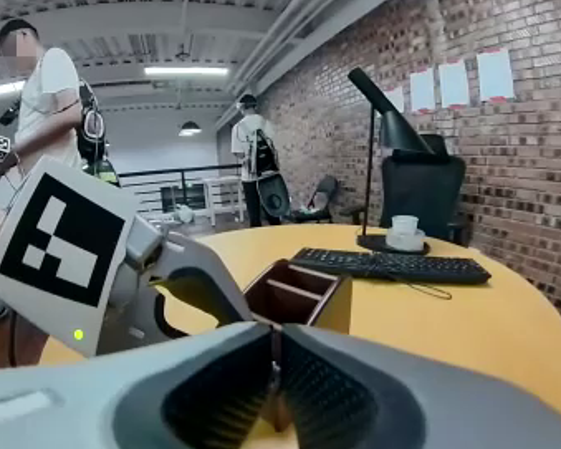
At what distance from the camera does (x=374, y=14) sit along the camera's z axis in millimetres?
1685

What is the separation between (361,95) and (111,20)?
9.214ft

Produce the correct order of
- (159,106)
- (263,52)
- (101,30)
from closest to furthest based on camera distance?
(101,30), (263,52), (159,106)

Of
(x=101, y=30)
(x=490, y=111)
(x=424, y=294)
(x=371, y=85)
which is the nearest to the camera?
(x=424, y=294)

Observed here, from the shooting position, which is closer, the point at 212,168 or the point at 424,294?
the point at 424,294

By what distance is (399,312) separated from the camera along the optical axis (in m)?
0.407

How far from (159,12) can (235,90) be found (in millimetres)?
2535

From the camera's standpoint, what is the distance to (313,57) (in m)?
2.675

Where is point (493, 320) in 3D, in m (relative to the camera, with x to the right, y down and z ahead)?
(0.353, 0.168, 0.334)

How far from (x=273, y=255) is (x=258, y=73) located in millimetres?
4586

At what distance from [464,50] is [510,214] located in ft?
3.476

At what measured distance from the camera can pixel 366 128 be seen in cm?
215.5

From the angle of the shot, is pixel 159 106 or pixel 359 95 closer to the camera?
pixel 359 95

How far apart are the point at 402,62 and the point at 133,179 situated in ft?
14.737

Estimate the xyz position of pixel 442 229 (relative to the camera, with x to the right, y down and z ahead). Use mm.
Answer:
(937, 43, 1305)

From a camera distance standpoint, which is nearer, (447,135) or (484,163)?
(484,163)

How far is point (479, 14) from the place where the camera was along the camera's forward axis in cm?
96.9

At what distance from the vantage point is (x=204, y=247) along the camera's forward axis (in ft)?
0.681

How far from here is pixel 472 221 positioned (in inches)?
54.84

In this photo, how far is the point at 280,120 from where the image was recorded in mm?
3839

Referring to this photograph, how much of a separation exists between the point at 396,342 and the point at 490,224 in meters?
1.479

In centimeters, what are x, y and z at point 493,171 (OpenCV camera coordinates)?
(127.9, -28.9, 120.6)

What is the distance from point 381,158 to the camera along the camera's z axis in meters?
2.089
